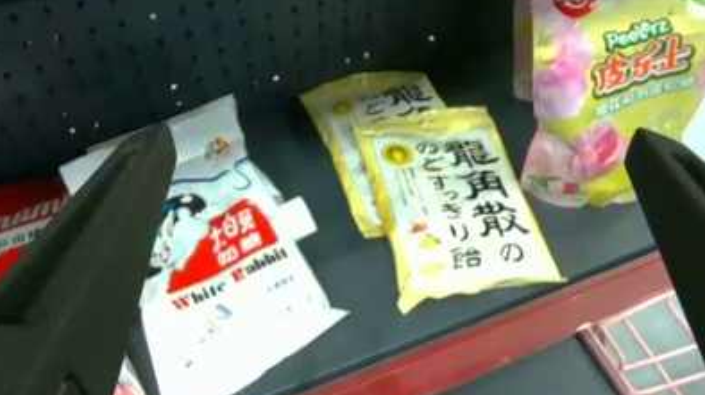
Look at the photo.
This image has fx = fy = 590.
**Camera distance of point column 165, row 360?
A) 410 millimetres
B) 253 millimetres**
A

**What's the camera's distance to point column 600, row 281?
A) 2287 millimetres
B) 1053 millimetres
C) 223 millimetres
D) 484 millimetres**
D

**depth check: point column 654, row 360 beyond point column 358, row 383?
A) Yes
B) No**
A

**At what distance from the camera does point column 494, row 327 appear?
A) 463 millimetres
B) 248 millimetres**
A

